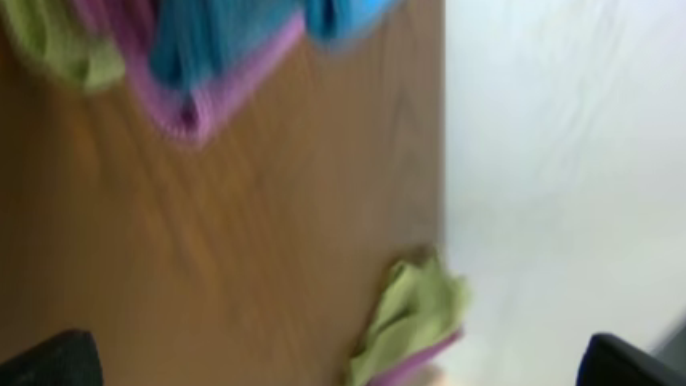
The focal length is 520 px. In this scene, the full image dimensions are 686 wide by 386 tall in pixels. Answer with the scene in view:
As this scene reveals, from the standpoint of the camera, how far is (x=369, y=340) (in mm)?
684

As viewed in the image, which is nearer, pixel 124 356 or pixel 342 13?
pixel 342 13

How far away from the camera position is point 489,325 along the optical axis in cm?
111.5

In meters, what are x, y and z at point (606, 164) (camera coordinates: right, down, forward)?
(0.294, -0.033, 0.584)

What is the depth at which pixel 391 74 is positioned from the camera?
449 millimetres

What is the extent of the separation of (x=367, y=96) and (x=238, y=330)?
20.6cm

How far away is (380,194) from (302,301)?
145 millimetres

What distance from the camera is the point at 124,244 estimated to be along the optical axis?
9.54 inches

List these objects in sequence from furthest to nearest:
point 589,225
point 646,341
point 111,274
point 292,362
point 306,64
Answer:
point 646,341 → point 589,225 → point 292,362 → point 306,64 → point 111,274

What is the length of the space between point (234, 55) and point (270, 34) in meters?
0.015

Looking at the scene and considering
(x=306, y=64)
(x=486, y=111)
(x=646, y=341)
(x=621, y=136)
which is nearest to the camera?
(x=306, y=64)

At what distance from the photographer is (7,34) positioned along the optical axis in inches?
6.36

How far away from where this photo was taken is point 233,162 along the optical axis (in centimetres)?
29.4

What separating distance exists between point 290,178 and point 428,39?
0.744 feet

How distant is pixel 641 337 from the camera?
0.849m

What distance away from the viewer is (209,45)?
0.450 ft

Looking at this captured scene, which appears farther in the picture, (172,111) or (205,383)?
(205,383)

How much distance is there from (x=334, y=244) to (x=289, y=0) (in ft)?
1.133

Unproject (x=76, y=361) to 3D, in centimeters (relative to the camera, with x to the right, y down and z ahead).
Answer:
(-4.5, 2.9, 8.8)

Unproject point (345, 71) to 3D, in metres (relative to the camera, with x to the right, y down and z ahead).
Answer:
(0.001, -0.088, 0.372)

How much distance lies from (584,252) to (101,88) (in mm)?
702

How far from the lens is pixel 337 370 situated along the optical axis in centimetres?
63.1

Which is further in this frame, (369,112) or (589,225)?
(589,225)
